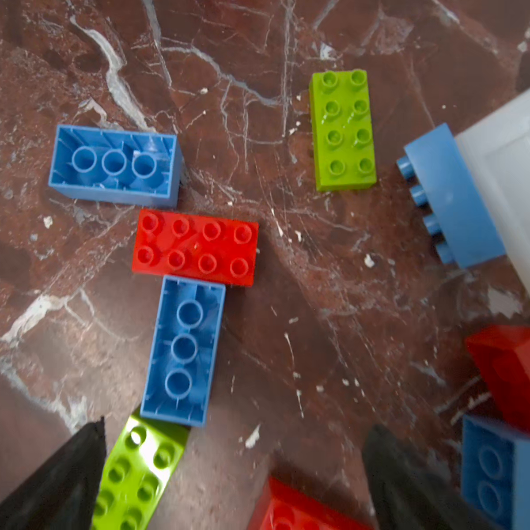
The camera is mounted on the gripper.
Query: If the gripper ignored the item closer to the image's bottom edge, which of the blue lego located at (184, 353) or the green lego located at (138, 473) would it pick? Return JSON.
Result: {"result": "the blue lego"}
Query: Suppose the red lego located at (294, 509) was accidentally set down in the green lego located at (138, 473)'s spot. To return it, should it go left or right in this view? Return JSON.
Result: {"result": "right"}
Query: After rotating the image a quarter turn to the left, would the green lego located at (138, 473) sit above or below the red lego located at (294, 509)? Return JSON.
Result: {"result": "below"}
